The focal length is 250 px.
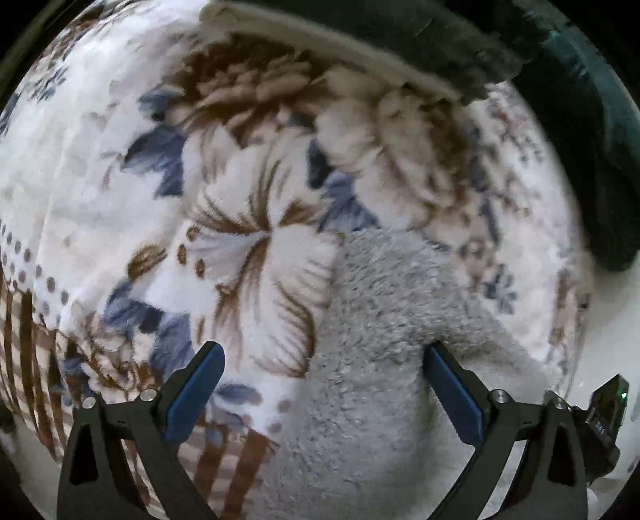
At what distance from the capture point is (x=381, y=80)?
17.9cm

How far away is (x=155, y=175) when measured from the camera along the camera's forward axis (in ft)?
0.404

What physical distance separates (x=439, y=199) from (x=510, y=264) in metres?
0.130

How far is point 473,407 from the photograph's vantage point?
0.208ft

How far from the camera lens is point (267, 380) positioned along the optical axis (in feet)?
0.460

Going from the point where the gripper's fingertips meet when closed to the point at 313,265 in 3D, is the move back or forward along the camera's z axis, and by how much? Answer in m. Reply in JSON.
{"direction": "forward", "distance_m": 0.023}

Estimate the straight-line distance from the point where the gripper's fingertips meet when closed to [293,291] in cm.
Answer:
3.3

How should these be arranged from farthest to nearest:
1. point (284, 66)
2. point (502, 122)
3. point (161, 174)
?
point (502, 122) > point (284, 66) > point (161, 174)

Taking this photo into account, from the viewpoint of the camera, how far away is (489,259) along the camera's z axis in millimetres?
204

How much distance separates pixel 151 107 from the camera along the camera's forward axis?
11.9 centimetres

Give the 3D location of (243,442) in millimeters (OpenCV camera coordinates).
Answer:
(-52, 116, 131)

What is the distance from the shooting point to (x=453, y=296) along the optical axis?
11.1 cm

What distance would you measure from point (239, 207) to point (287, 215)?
30 millimetres

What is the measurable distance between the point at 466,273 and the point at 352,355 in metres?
0.146

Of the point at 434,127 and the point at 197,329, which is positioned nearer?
the point at 197,329

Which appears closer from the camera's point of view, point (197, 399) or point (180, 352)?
point (197, 399)

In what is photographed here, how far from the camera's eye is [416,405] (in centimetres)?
10.0

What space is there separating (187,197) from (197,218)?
16 millimetres

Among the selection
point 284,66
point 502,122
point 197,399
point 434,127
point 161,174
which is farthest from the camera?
point 502,122

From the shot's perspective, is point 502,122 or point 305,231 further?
point 502,122

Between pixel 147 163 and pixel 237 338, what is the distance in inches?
5.12

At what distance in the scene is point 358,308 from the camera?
0.118m

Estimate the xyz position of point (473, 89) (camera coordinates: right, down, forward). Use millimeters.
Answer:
(164, -194, 168)

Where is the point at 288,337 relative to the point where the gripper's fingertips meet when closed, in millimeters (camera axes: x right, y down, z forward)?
(-19, 6, 16)

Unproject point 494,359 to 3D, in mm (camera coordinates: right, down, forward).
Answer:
(99, 50, 107)

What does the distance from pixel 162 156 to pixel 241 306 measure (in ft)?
0.375

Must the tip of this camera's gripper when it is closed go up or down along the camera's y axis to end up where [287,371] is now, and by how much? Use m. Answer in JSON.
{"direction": "down", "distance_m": 0.028}
